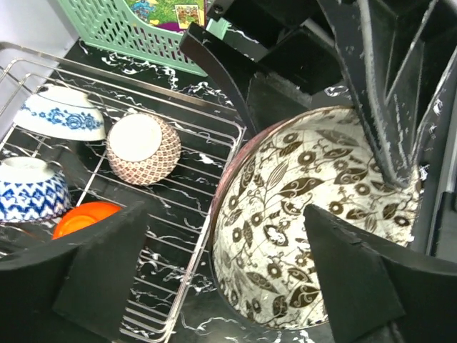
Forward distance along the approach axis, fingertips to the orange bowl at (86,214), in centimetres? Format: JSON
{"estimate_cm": 11.1}
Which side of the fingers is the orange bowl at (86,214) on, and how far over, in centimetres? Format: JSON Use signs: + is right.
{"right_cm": -18.6}
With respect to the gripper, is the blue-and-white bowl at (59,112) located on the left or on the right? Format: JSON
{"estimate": "left"}
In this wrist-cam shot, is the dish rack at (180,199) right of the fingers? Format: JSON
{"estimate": false}
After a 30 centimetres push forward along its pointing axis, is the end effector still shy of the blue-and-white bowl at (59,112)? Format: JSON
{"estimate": false}
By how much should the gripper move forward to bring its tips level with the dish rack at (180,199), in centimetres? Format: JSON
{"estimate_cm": 18.0}
